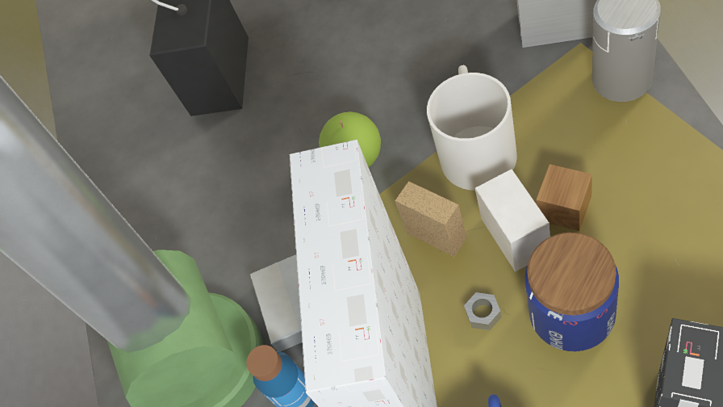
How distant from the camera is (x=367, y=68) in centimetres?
104.7

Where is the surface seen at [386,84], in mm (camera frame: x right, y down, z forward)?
(31, -147, 1027)

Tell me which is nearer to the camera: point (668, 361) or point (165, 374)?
point (668, 361)

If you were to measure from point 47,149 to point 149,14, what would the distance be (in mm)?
683

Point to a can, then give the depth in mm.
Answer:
(624, 47), 854 mm

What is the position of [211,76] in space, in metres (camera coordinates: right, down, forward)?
(-0.181, -0.153, 1.002)

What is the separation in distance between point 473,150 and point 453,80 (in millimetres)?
84

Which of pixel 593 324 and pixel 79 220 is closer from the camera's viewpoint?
pixel 79 220

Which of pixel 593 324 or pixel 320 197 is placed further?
pixel 593 324

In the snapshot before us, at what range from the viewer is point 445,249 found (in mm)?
885

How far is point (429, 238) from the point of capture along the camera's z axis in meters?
0.886

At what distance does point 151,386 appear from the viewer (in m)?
0.761

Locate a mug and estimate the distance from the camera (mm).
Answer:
(472, 117), 946 mm

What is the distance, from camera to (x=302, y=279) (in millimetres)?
580

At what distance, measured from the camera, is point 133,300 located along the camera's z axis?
2.243ft

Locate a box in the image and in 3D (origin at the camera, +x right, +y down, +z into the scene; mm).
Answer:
[511, 218], at (149, 15, 820)

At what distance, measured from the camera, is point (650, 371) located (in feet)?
2.573

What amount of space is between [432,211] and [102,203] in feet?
1.116

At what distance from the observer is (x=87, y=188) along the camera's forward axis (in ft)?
1.982

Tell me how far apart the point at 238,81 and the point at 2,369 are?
1.031 metres
